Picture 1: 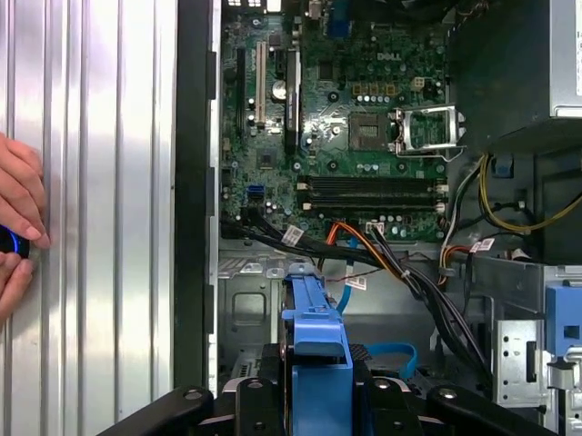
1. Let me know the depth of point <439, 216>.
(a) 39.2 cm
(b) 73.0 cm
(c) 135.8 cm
(a)
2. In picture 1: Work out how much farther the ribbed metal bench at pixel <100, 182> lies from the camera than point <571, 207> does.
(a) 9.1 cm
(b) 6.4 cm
(b)
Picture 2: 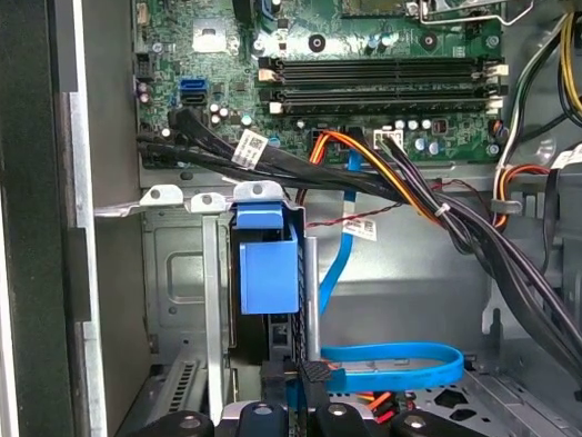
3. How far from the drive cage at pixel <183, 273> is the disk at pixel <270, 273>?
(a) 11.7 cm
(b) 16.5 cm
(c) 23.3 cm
(b)
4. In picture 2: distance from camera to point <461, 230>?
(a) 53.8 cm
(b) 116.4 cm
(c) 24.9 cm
(c)
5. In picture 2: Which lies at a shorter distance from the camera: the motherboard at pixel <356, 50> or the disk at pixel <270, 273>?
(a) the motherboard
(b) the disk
(b)
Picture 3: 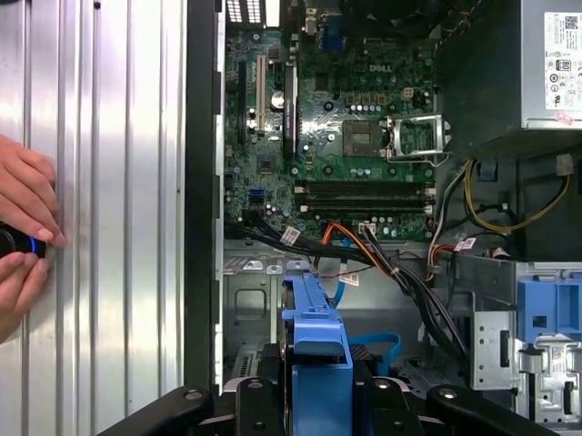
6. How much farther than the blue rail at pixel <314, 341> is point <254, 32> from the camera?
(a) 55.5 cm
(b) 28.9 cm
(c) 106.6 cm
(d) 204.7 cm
(b)
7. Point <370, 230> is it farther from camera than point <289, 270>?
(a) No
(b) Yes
(b)
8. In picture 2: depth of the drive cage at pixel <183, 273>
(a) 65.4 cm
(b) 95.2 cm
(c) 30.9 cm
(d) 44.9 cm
(c)
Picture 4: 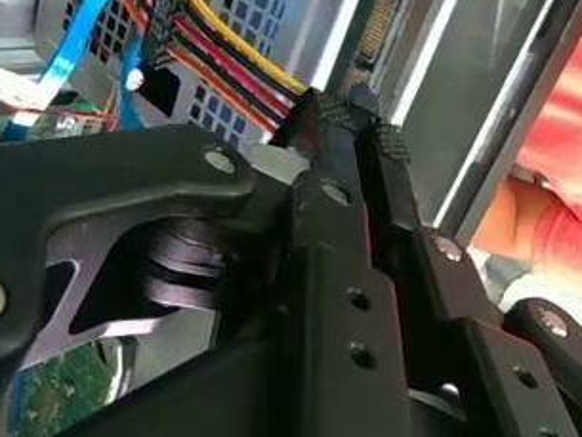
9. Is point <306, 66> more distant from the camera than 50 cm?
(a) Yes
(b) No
(b)
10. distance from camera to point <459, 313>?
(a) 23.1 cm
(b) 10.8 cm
(b)
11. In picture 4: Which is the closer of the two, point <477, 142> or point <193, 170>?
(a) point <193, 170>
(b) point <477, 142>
(a)
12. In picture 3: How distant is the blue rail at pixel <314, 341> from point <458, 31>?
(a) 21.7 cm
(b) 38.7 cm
(b)
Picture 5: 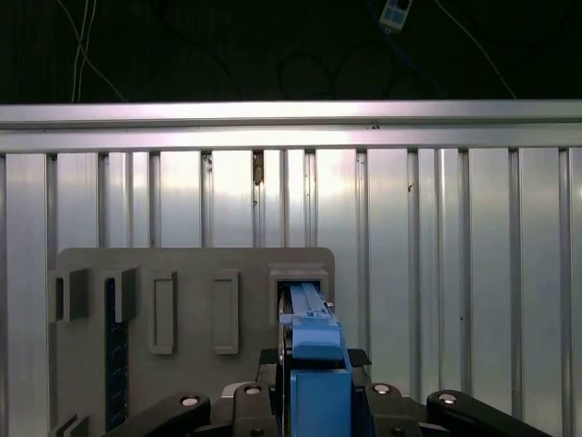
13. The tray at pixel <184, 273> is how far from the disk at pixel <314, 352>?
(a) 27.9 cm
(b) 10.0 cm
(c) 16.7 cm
(c)
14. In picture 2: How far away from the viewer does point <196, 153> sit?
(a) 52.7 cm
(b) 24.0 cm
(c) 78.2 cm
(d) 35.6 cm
(b)
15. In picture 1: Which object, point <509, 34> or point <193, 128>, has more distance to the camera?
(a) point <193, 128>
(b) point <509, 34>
(b)
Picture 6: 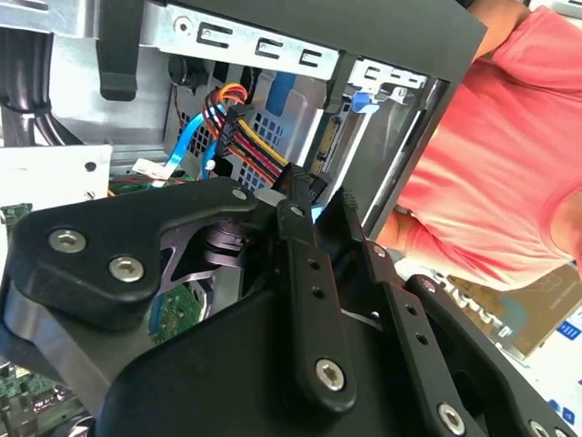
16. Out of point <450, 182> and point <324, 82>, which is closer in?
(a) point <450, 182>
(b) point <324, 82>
(b)
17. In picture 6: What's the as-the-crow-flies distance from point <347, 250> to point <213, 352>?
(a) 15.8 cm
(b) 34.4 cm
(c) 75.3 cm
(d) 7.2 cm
(d)
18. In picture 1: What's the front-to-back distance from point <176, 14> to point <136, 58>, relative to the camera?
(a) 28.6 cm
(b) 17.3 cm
(b)
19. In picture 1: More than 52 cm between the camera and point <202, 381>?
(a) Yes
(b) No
(b)
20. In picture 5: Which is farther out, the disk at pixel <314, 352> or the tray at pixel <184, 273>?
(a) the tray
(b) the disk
(a)
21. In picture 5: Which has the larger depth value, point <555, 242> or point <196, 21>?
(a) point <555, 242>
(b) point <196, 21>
(b)
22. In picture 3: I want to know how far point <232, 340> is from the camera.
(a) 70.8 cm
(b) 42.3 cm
(b)
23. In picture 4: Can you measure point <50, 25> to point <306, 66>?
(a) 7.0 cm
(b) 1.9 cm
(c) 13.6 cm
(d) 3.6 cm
(c)
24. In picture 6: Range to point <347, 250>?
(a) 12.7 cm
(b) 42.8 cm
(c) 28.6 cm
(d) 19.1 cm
(a)
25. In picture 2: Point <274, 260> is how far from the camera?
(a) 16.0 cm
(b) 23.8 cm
(a)
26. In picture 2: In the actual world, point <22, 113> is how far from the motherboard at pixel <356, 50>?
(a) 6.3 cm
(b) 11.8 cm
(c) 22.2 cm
(c)
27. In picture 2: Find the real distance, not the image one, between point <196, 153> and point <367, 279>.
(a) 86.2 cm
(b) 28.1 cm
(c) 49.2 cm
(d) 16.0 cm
(d)
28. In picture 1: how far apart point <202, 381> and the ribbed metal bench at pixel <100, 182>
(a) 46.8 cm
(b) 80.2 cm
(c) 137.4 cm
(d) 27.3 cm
(d)
